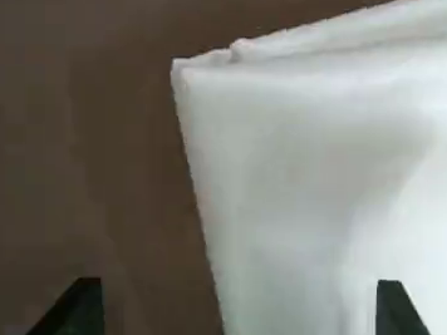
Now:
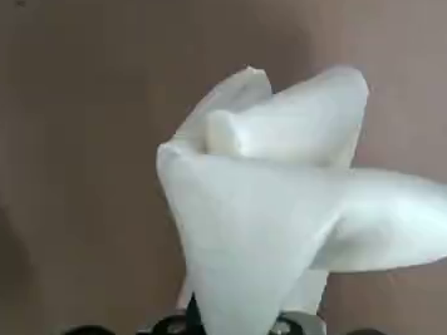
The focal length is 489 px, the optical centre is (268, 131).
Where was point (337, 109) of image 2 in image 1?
moved
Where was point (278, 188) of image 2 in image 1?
moved
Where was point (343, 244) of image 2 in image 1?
moved
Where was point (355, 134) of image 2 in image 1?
moved
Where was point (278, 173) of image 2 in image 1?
moved
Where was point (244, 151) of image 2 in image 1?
moved
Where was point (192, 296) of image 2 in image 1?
on the gripper
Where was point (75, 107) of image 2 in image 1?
out of view
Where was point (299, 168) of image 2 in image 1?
moved
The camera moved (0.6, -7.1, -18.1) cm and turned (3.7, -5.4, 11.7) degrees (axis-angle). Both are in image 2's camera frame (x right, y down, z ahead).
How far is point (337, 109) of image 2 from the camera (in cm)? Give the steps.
Same point in image 1: it moved, so can't triangulate
Depth ≈ 17.1 cm
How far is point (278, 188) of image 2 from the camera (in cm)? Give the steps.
Same point in image 1: it moved, so can't triangulate
Depth ≈ 13.2 cm
